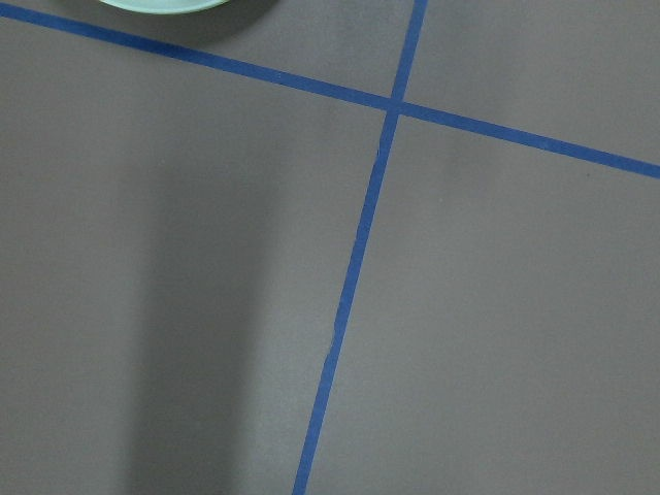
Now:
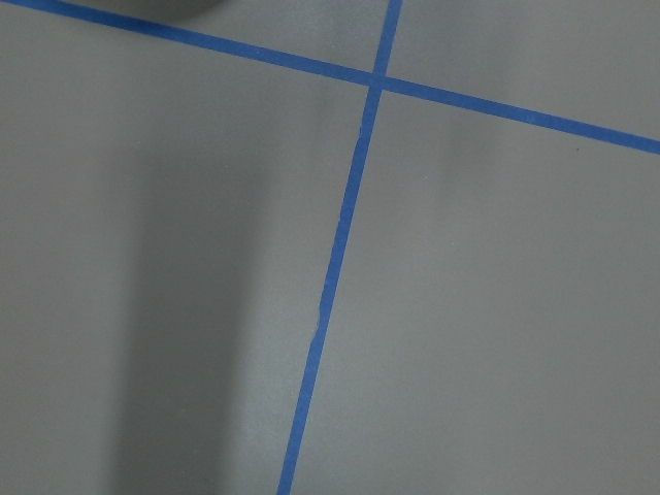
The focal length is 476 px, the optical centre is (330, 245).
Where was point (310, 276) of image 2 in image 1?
[326, 294]
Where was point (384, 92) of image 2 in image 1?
[401, 116]
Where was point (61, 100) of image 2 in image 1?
[89, 119]
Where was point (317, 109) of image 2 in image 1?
[335, 132]
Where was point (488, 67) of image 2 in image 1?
[502, 94]
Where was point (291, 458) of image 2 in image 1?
[303, 472]
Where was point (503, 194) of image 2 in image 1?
[515, 217]
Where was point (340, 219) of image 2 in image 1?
[356, 238]
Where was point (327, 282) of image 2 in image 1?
[342, 299]
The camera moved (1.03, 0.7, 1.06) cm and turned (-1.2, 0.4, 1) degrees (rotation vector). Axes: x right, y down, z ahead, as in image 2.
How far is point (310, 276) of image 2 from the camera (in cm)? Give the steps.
In image 1: (326, 294)
Lens distortion: small
With the camera's turn undone = (326, 294) rotated by (1.2, -0.4, -1) degrees = (323, 284)
Shift in x = 323 - 310 = 13 px
Pixels from centre = 323 - 330 = -7 px
Depth = (focal length × move right - pixels from centre × move ahead) / shift = (476 × 1.03 - (-7) × 1.06) / 13 = (490.28 - (-7.42)) / 13 = 497.7 / 13 = 38.3 cm
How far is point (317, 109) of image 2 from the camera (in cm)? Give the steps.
In image 1: (335, 132)
Lens distortion: small
With the camera's turn undone = (335, 132) rotated by (1.2, -0.4, -1) degrees = (330, 121)
Shift in x = 330 - 317 = 13 px
Pixels from centre = 330 - 330 = 0 px
Depth = (focal length × move right - pixels from centre × move ahead) / shift = (476 × 1.03 - 0 × 1.06) / 13 = (490.28 - 0) / 13 = 490.28 / 13 = 37.7 cm
